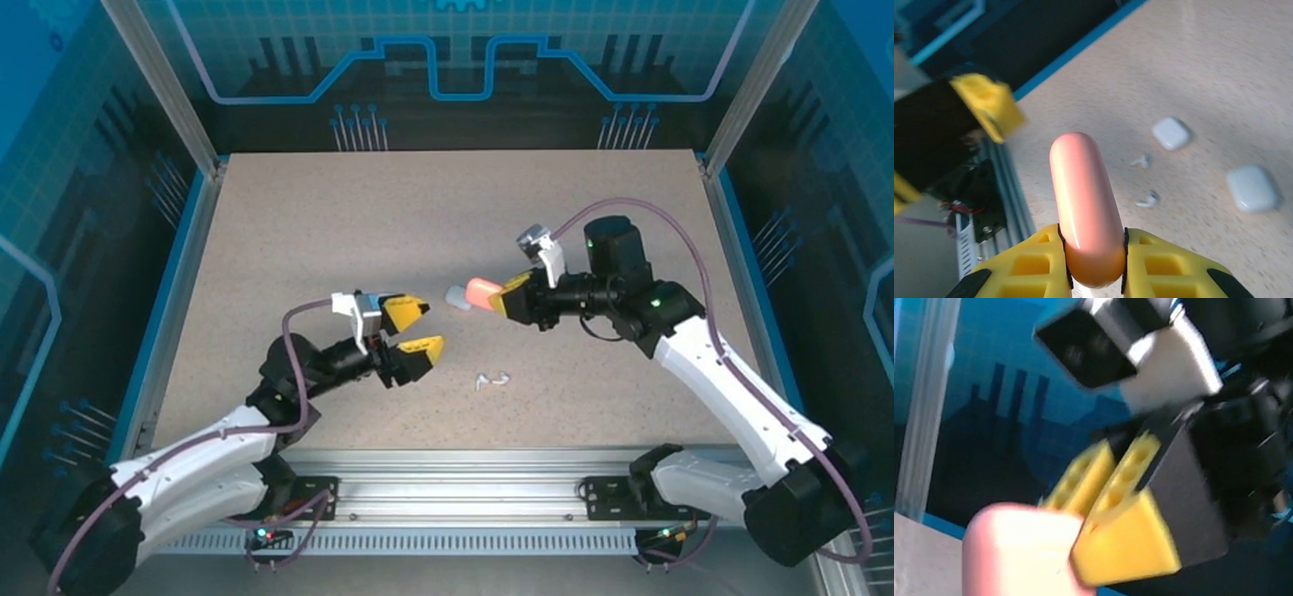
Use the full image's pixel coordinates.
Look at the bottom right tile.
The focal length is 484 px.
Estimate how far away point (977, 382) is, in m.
0.836
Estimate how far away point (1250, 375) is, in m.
0.267
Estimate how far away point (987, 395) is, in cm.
83.4
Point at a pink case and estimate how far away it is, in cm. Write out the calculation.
Position in the image: (1024, 571)
Opposite edges: (962, 578), (1069, 560)
Size in pixels = √((1069 − 962)² + (578 − 560)²) = 109 px
Physical size ≈ 3.8 cm
Distance = focal length × physical size / size in pixels = 484 × 3.8 / 109 = 16.9 cm
